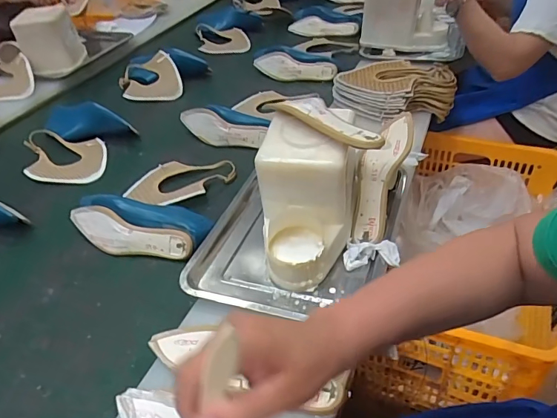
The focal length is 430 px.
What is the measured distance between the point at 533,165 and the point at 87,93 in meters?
1.325

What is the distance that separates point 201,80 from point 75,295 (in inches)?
36.61

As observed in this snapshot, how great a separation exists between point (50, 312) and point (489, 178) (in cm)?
104.3

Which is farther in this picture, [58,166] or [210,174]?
[58,166]

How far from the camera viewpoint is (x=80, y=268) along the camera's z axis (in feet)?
2.675

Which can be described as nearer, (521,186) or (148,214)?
(148,214)

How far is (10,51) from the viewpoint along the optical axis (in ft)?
4.914

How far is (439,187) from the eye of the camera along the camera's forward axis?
1.200 metres

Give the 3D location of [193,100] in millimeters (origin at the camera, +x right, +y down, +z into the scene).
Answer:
(-257, -329, 1347)

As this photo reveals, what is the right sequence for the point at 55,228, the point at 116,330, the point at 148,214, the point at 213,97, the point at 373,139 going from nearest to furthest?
the point at 373,139 → the point at 116,330 → the point at 148,214 → the point at 55,228 → the point at 213,97

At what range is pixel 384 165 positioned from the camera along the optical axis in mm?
704

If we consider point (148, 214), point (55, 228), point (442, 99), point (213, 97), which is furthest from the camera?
point (213, 97)

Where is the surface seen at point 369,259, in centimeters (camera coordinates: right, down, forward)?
(14.2, 7.8, 65.1)

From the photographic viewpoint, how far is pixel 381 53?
4.291 ft

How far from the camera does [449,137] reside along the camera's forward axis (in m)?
1.134

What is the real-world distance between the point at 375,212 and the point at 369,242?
0.174ft

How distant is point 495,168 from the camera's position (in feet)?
3.584

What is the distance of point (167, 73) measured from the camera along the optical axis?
143.0cm

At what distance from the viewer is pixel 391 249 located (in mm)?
646

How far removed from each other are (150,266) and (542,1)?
917 millimetres

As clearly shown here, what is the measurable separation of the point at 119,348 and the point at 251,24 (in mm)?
1481

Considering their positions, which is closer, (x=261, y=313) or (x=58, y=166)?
(x=261, y=313)

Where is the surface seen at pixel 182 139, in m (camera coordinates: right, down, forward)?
(-0.246, -0.178, 1.134)
